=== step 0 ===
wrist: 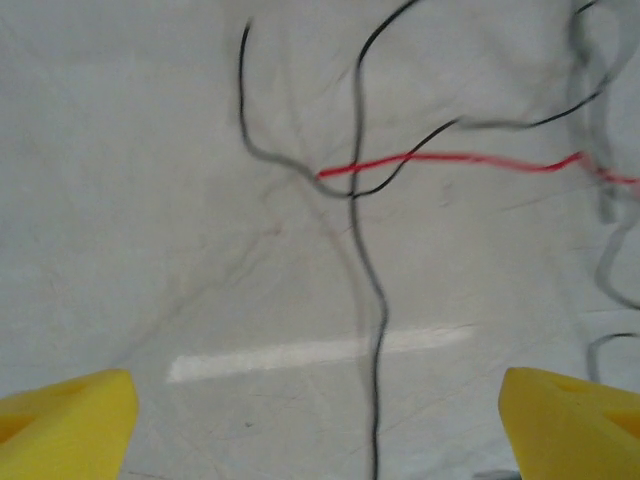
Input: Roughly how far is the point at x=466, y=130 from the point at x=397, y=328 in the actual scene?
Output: 108 millimetres
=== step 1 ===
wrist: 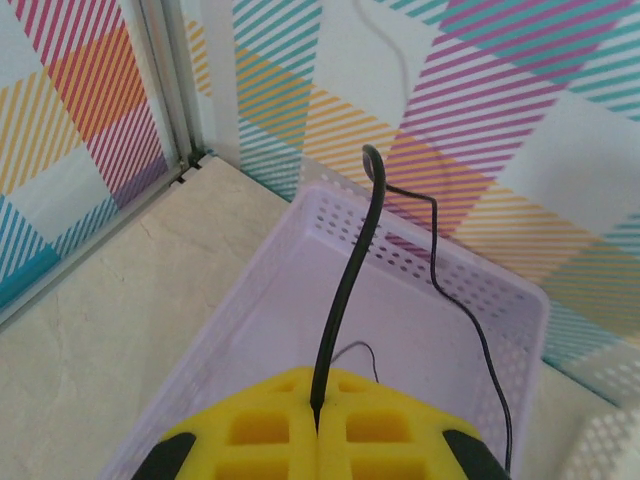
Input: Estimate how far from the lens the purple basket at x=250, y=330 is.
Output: 389 millimetres
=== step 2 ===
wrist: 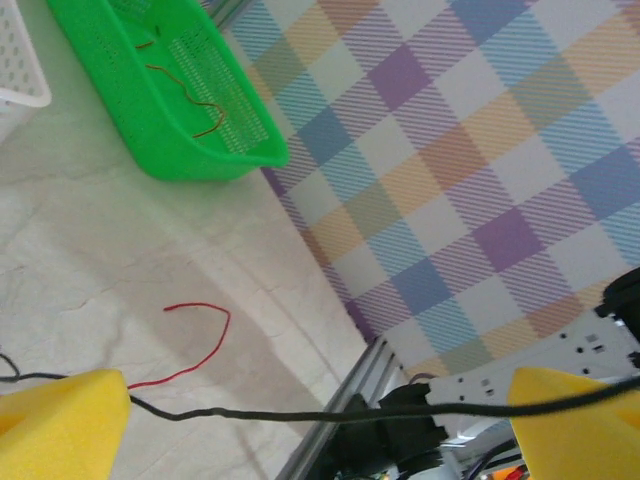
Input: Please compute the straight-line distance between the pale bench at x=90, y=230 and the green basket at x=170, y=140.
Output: 127 millimetres
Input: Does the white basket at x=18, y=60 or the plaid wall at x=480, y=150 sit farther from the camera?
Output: the plaid wall
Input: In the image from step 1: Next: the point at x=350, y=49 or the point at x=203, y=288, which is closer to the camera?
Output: the point at x=350, y=49
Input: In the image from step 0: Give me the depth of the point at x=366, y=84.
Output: 187 millimetres
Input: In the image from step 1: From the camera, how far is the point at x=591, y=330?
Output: 363 millimetres
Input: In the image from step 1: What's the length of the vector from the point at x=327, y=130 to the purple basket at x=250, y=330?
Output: 209 millimetres
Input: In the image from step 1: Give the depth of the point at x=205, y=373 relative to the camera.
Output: 346 millimetres
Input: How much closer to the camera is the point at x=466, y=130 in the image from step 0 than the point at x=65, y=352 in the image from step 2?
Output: 101 millimetres
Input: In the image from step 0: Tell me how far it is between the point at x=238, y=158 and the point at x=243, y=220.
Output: 29 millimetres
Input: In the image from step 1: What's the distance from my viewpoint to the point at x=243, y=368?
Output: 370 millimetres
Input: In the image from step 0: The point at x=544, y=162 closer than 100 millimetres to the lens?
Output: no
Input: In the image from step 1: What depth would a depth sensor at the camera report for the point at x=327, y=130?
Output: 376 millimetres
